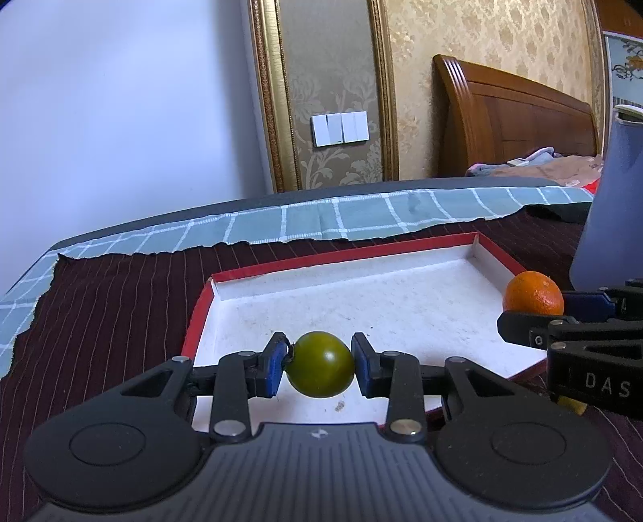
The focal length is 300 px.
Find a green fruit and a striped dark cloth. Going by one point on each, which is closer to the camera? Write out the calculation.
Green fruit: at (320, 370), depth ≈ 12.5 cm
Striped dark cloth: at (112, 316), depth ≈ 31.1 cm
Comparison: 12.5 < 31.1
Closer to the camera: green fruit
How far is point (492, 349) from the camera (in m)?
0.223
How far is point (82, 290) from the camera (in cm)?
36.0
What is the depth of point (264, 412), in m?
0.202
